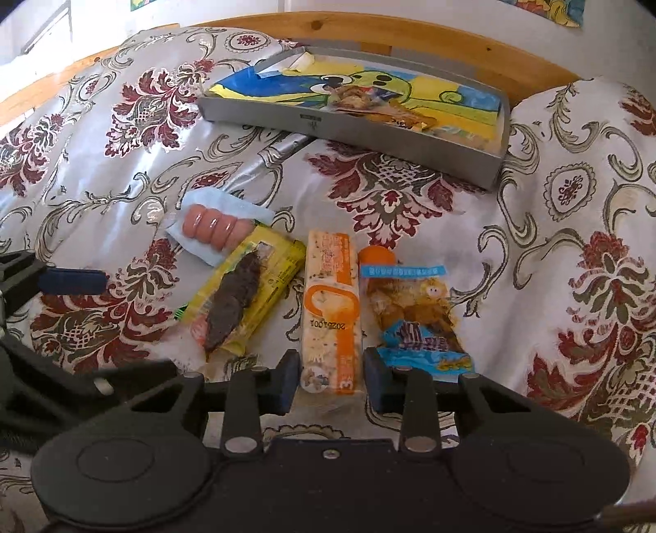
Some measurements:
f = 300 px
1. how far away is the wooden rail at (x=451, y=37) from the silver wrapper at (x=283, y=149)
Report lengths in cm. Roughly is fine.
Approx. 34 cm.
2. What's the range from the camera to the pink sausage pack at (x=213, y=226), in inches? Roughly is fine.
Approx. 10 in.
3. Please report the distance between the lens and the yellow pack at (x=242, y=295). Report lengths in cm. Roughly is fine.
Approx. 21 cm.
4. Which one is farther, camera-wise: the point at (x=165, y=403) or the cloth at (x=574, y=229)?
The cloth at (x=574, y=229).
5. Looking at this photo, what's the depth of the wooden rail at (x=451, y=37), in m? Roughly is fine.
Approx. 0.33 m.
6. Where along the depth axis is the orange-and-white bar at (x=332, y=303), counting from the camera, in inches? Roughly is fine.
Approx. 6 in.
